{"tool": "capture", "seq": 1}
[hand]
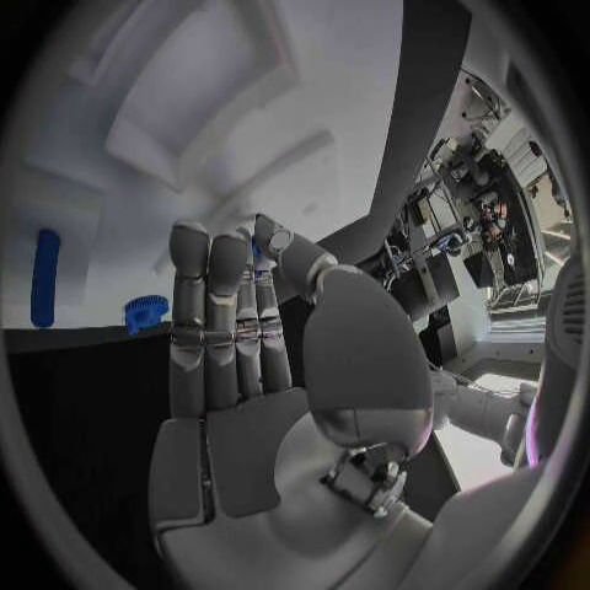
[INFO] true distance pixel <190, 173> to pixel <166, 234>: 54 millimetres
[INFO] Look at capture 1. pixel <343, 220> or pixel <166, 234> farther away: pixel <343, 220>
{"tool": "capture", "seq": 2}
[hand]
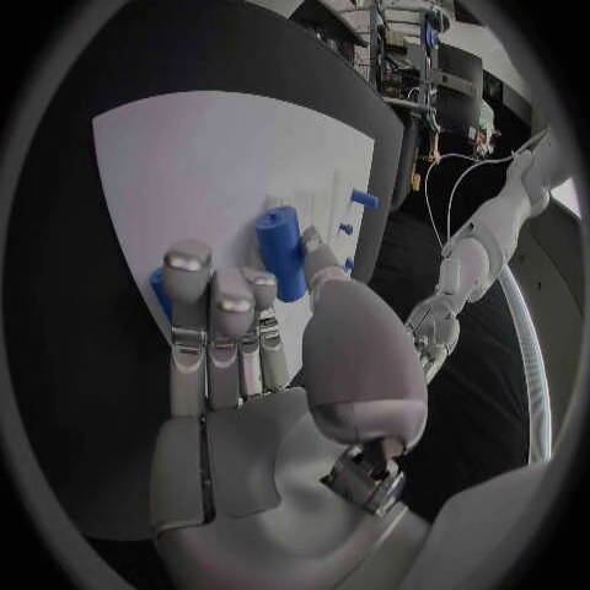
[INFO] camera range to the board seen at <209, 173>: 89 millimetres
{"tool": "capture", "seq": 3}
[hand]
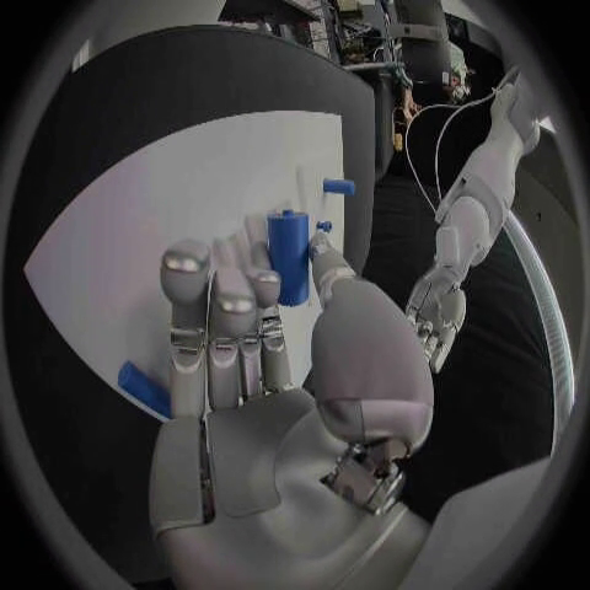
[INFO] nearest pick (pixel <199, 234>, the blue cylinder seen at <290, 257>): pixel <199, 234>
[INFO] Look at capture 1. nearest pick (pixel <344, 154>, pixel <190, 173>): pixel <190, 173>
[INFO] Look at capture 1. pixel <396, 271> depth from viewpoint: 955 millimetres
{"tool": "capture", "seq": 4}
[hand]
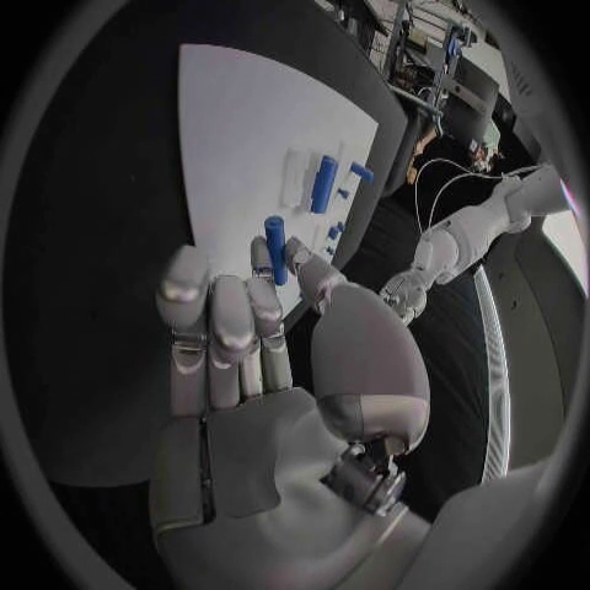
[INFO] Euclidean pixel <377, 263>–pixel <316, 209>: 1419 millimetres
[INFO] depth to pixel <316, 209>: 212 millimetres
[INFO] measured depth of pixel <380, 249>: 1514 millimetres
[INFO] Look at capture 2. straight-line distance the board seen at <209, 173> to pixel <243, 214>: 39 millimetres
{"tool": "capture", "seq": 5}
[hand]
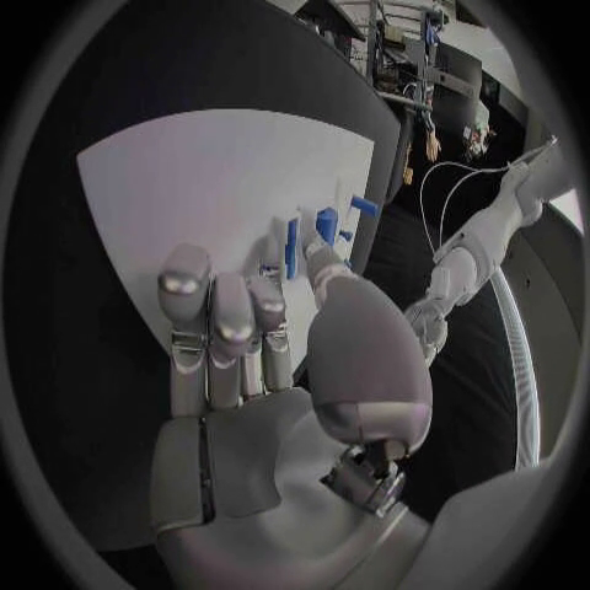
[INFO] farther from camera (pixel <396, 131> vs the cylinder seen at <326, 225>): pixel <396, 131>
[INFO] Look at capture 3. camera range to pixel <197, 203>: 96 millimetres
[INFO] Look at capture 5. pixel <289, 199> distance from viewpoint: 139 millimetres
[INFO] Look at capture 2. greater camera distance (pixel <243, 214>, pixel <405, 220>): pixel <405, 220>
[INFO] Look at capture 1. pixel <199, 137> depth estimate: 62 millimetres
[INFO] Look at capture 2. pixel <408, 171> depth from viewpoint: 1061 millimetres
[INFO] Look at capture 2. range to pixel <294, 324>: 260 millimetres
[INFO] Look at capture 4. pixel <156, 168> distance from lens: 77 millimetres
